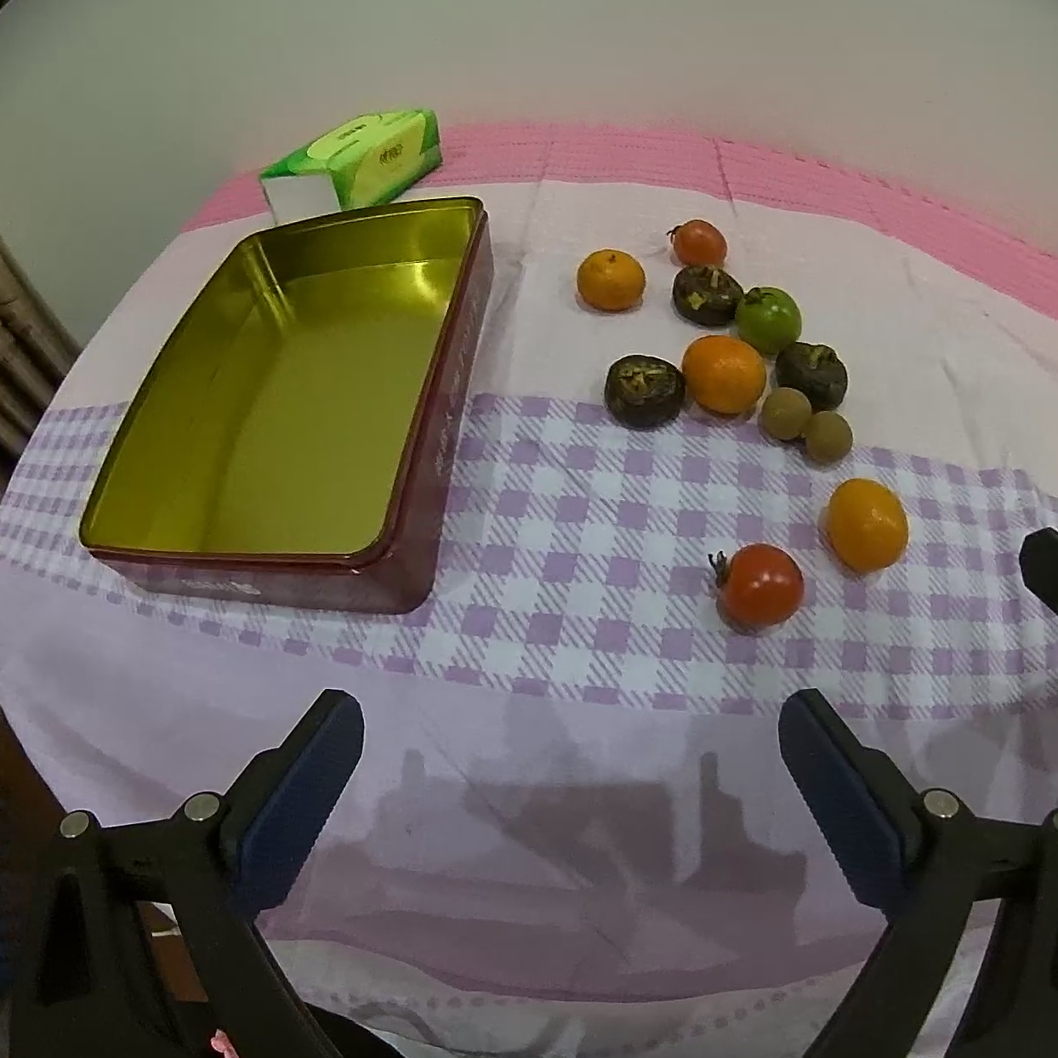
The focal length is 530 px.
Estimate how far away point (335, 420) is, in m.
0.243
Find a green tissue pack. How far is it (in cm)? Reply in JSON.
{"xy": [359, 157], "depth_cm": 29.3}
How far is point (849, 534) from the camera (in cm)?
19.2
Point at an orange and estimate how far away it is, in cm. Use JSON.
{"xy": [867, 526], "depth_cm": 18.6}
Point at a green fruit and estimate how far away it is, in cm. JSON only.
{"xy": [767, 319], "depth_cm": 23.9}
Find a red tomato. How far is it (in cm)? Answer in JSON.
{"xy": [760, 587], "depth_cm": 18.0}
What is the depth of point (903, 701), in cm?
18.2
